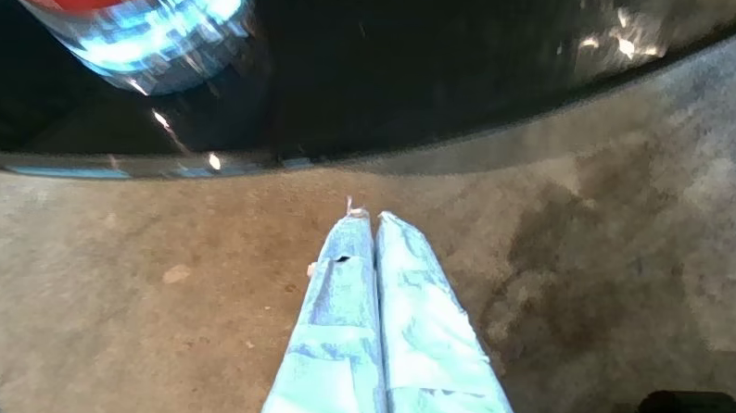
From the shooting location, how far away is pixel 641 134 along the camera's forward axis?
0.682 m

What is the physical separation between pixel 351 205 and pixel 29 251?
1.171 feet

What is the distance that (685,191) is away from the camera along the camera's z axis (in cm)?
67.4

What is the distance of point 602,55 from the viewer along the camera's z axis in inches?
8.35

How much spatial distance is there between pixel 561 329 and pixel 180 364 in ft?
1.333

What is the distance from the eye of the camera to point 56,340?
0.609 meters

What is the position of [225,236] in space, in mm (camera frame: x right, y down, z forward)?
(-155, 33, 638)

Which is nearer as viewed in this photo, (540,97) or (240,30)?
(240,30)

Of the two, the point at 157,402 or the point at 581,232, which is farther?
the point at 581,232

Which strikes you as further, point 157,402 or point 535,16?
point 157,402

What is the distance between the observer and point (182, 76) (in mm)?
179

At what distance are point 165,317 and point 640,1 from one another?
542 millimetres

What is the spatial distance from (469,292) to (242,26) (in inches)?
19.64

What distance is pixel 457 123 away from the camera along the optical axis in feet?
0.672

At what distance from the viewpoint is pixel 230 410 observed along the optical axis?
608mm

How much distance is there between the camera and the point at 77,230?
2.069 feet

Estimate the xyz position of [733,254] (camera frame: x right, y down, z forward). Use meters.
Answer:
(0.386, 0.053, 0.666)
